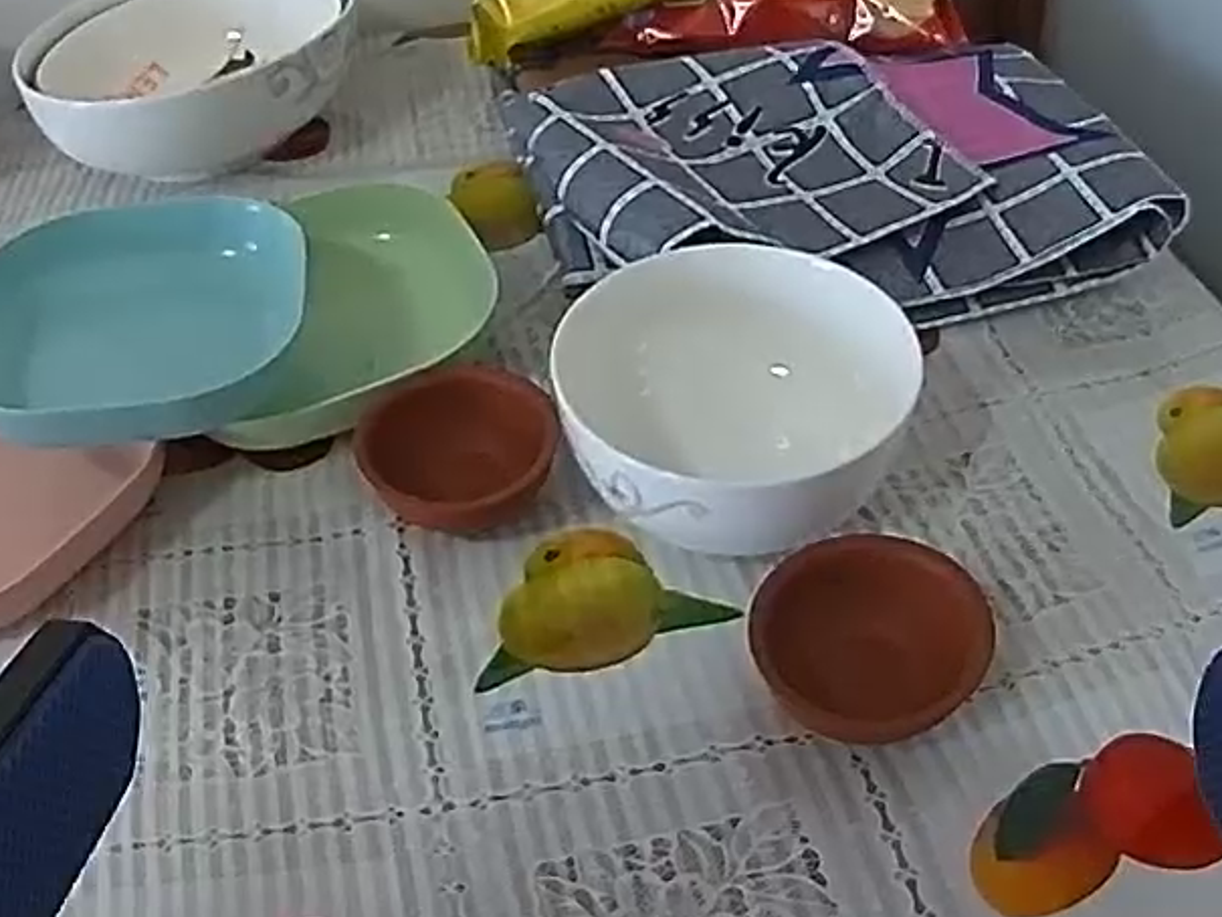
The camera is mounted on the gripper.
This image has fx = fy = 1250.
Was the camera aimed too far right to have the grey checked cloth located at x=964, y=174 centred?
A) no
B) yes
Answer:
A) no
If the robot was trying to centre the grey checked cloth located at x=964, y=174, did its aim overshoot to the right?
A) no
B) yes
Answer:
A) no
